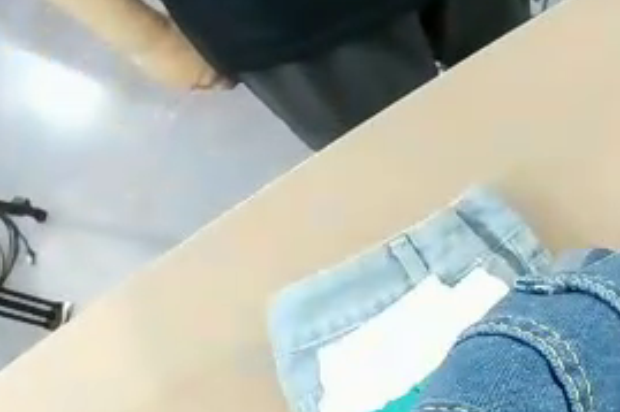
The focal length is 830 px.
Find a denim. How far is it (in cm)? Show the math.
Position in the image: (478, 233)
Opposite edges: (280, 378), (509, 207)
Size in pixels = sqrt((509 - 280)^2 + (378 - 207)^2) = 286 px
Actual size ≈ 18.7 cm
Distance from the camera = focal length * actual size / size in pixels = 830 * 18.7 / 286 = 54.3 cm
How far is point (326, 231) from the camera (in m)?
0.595
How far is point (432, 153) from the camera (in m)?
0.580
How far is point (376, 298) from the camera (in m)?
0.531
